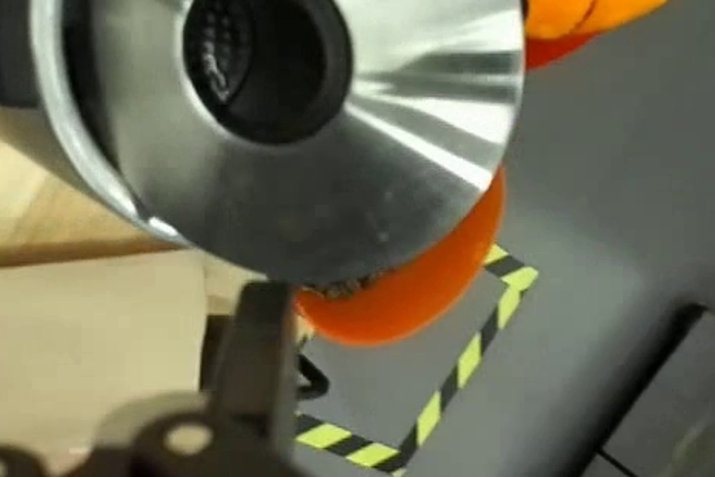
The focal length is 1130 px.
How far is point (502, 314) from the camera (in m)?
2.356
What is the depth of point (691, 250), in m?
2.736
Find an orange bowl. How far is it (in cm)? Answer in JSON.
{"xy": [371, 317], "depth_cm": 56.8}
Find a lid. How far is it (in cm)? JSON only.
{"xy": [295, 33], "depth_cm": 26.3}
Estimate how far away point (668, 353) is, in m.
2.811
